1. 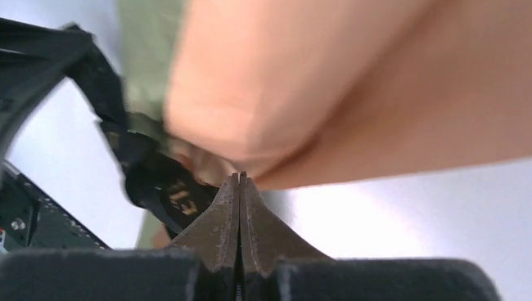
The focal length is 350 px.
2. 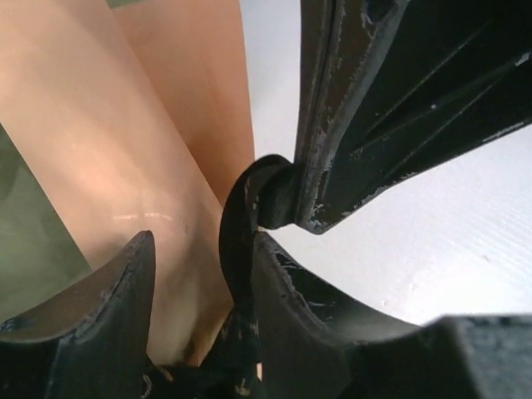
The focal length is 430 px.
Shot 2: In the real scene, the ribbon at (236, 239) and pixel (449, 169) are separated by 20 centimeters, point to point.
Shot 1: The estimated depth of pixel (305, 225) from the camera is 25 centimeters.
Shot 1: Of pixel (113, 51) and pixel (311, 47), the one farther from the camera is pixel (113, 51).
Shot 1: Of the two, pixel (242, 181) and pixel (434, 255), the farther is pixel (434, 255).
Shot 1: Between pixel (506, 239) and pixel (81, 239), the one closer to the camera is pixel (506, 239).
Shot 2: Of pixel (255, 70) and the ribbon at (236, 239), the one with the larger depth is pixel (255, 70).
